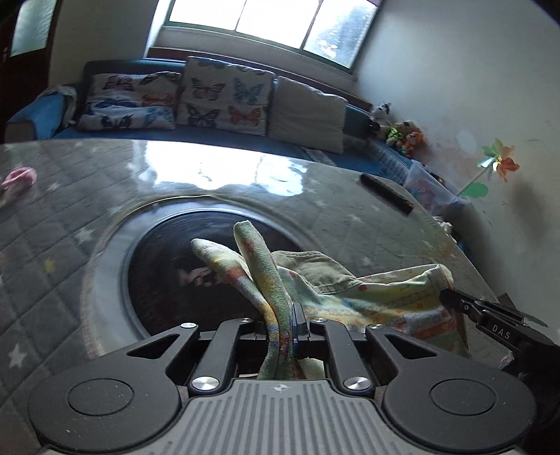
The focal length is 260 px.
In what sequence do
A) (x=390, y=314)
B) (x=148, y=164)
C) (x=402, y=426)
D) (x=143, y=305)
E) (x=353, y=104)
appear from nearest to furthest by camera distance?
(x=402, y=426) < (x=143, y=305) < (x=390, y=314) < (x=148, y=164) < (x=353, y=104)

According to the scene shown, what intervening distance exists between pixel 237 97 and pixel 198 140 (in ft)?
1.414

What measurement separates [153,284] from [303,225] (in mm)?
238

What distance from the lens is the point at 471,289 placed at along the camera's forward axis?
44.4 cm

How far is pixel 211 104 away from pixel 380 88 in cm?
168.7

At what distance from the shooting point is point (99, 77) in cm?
105.8

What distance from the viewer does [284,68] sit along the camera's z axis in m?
2.111

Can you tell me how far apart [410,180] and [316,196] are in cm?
140.3

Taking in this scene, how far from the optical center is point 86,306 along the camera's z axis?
18.7 cm

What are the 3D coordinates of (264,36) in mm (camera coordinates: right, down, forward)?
(-178, -2051, 1938)

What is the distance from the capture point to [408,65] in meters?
1.725

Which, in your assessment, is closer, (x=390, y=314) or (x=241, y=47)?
(x=390, y=314)

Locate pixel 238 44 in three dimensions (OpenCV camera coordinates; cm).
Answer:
(-39.8, -183.3, 182.0)

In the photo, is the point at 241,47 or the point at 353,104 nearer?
the point at 241,47

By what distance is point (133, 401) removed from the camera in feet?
0.146

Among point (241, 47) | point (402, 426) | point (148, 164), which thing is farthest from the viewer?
point (241, 47)

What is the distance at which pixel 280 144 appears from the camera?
5.462 ft

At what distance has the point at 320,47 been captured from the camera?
7.014 ft

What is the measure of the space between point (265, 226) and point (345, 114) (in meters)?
1.892

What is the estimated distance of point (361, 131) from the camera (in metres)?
1.978

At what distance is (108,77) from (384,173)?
2.060 meters

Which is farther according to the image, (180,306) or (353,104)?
(353,104)

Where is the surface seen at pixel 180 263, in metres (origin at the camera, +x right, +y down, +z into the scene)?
(-0.112, 0.019, 0.271)
